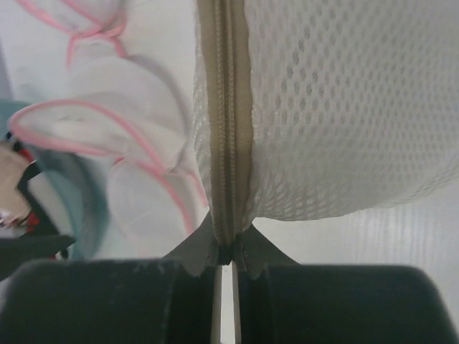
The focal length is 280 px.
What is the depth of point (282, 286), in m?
0.032
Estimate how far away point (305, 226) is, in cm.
26.8
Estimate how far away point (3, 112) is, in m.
0.444
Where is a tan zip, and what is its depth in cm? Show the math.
Location: (225, 107)
Opposite edges: (210, 132), (253, 129)
Span in the image = sqrt((253 - 210)^2 + (132 - 129)^2) = 43 px
True span: about 1.4 cm
Depth = focal length * true span / span in the image = 280 * 1.4 / 43 = 9.1 cm
